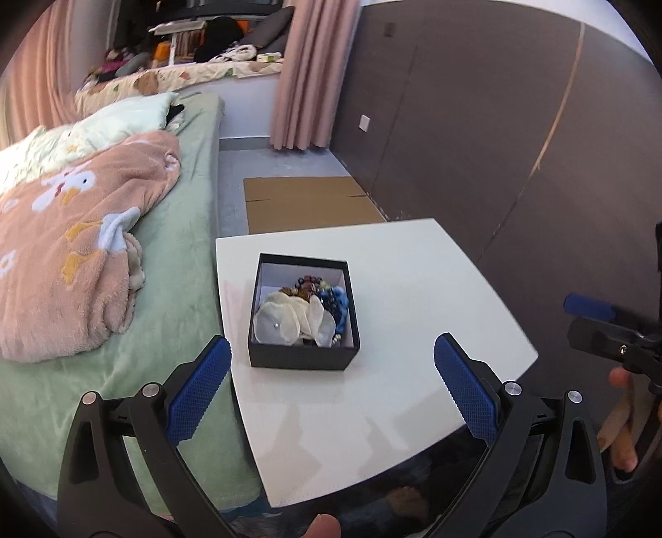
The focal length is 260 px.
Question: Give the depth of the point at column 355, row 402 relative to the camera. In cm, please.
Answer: 24.6 cm

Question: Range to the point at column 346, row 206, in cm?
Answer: 132.2 cm

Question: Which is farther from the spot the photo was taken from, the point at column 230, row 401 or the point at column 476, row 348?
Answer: the point at column 476, row 348

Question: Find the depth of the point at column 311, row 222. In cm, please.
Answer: 118.4 cm

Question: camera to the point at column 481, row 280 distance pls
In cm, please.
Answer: 42.1 cm

